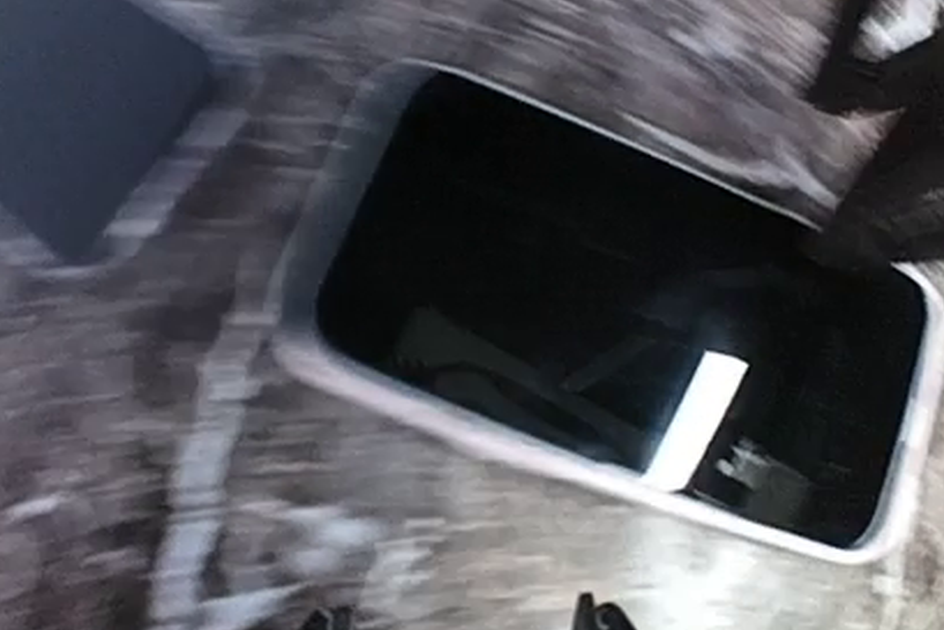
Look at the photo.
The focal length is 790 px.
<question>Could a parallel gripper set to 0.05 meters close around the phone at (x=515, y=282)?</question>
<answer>nope</answer>
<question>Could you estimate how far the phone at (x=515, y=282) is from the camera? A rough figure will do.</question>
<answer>18 centimeters</answer>
